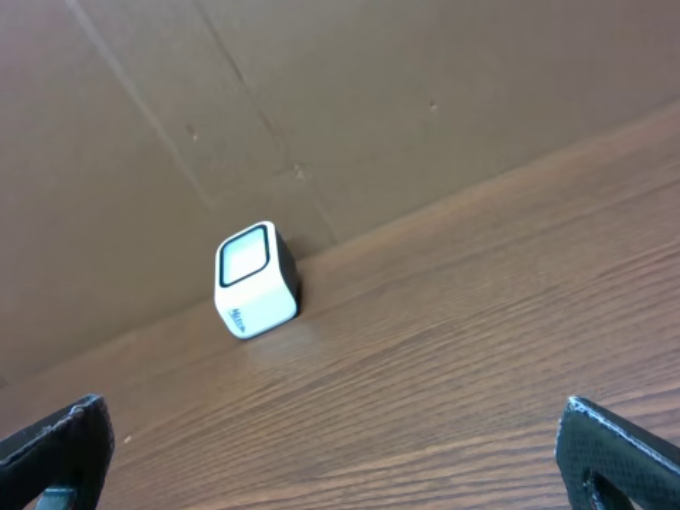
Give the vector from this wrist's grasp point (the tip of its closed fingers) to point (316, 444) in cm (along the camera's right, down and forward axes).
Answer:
(-1.7, 11.3, 26.3)

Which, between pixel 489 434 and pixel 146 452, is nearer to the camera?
pixel 489 434

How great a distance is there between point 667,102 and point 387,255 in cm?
37.4

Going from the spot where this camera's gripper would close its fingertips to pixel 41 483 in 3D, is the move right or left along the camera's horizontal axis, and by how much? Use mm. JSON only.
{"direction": "left", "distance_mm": 46}

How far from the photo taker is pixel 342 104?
1.902ft

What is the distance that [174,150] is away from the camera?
2.078 feet

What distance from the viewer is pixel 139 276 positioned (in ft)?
2.460

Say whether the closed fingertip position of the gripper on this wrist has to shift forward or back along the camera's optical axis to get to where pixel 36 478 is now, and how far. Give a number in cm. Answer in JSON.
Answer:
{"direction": "back", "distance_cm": 2.4}

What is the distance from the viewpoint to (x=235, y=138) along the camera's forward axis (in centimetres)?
61.5

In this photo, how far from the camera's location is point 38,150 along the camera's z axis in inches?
25.80

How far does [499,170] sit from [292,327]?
33.3 centimetres

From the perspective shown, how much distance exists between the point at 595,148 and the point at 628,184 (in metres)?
0.112

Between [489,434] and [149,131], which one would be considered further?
[149,131]

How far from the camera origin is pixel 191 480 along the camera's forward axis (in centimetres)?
39.2

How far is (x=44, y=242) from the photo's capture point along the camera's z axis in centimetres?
73.7

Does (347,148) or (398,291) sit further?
(347,148)

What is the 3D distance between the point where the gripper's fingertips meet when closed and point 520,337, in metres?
0.291

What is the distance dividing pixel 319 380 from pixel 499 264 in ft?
0.665

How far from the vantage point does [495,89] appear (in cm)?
55.3

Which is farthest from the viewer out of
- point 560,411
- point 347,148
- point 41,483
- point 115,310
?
point 115,310

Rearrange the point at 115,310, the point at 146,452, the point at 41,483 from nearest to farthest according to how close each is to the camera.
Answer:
the point at 41,483 < the point at 146,452 < the point at 115,310

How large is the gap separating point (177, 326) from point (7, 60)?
430mm

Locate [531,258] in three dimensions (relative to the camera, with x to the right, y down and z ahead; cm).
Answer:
(17.6, 0.3, 42.3)

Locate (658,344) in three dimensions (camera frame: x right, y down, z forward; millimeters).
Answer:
(199, 56, 288)

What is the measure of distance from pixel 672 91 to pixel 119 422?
0.757 meters

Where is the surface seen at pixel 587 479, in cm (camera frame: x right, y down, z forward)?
(4.6, 4.2, 8.5)

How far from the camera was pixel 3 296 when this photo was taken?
2.647 ft
